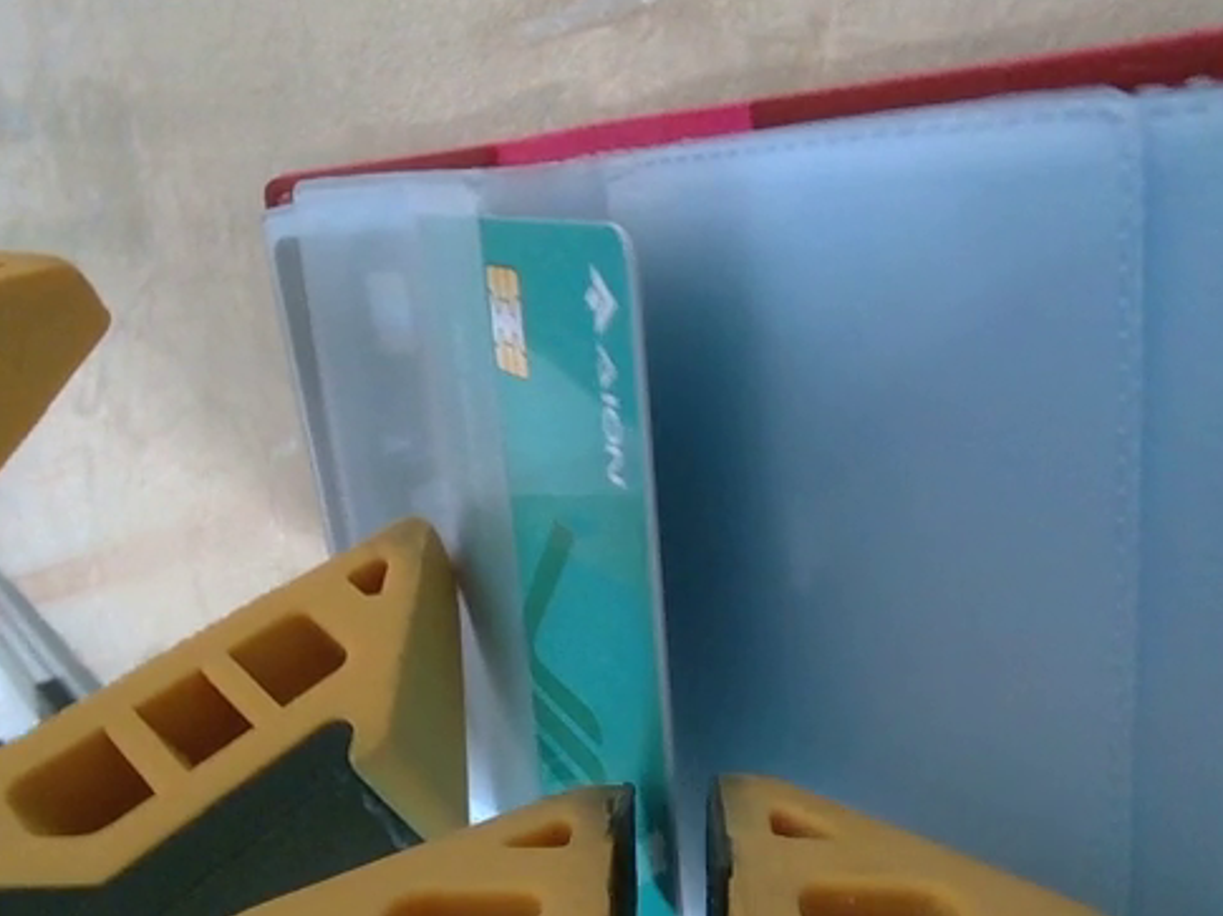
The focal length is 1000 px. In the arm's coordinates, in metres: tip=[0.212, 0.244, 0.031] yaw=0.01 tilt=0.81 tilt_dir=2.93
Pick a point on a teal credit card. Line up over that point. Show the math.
Teal credit card: pixel (586, 498)
Where the gripper would land: (806, 741)
Offset right in the picture: about -0.016 m
Offset up in the picture: about 0.028 m
Picture right, in the arm's axes = (cos(yaw), sin(yaw)) = (cos(0.01), sin(0.01)) = (1.000, 0.010)
Picture up, in the arm's axes = (-sin(yaw), cos(yaw)) = (-0.010, 1.000)
Move = offset right * picture right + offset up * picture up = -0.016 * (1.000, 0.010) + 0.028 * (-0.010, 1.000) = (-0.016, 0.028) m
New position = tip + move = (0.212, 0.244) + (-0.016, 0.028) = (0.196, 0.272) m
Distance to move = sqrt((-0.016)^2 + 0.028^2) = 0.032 m
Lined up before moving (within 0.02 m)? 0.032 >= 0.02, so no
